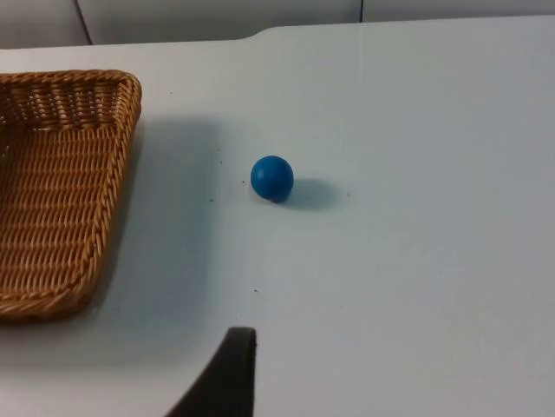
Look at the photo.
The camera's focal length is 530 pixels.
Tell me which of pixel (118, 43) and pixel (416, 121) is more distant from the lens. Format: JSON
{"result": "pixel (118, 43)"}
For pixel (409, 207) and pixel (433, 342), how much farther from the camera is the first, in meters? Roughly is fine. Format: JSON
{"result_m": 0.09}
Can you estimate how far pixel (416, 121) is from pixel (554, 274), in meters? Roughly is fine. Format: JSON
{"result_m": 0.23}
Could you check which is nearer to the camera, pixel (554, 274) or pixel (174, 209)? Format: JSON
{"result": "pixel (554, 274)"}
From this vantage point, how far off is pixel (126, 164), in meters? Roughly is fine. Format: JSON
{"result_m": 0.48}
Please give distance of pixel (126, 164) from pixel (409, 207). [meters] Roughly is fine. Format: JSON
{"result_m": 0.27}
